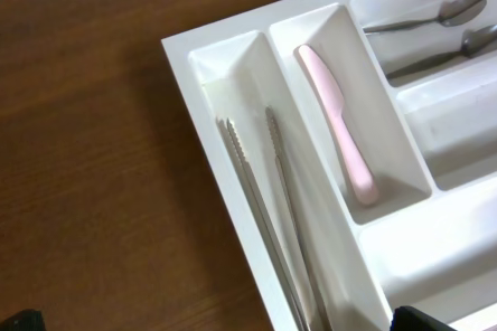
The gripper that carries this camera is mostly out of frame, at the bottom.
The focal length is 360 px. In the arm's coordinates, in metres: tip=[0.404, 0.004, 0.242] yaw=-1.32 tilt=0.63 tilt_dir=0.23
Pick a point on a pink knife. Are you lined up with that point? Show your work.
Pink knife: pixel (322, 79)
Spot straight below the gripper: (215, 280)
Offset right in the image ≈ 0.107 m
Offset up in the image ≈ 0.202 m
Image right, in the arm's axes = (cos(yaw), sin(yaw)) = (cos(-1.32), sin(-1.32)) = (0.248, -0.969)
Image up, in the arm's axes = (-sin(yaw), cos(yaw)) = (0.969, 0.248)
Move = offset right × image right + offset up × image up = 0.107 × (0.248, -0.969) + 0.202 × (0.969, 0.248) = (0.222, -0.054) m
Target = tip + move = (0.404, 0.004) + (0.222, -0.054) = (0.626, -0.050) m
Distance to move = √(0.222² + (-0.054)²) = 0.228 m
Lined up (within 0.02 m)? 0.228 ≥ 0.02, so no
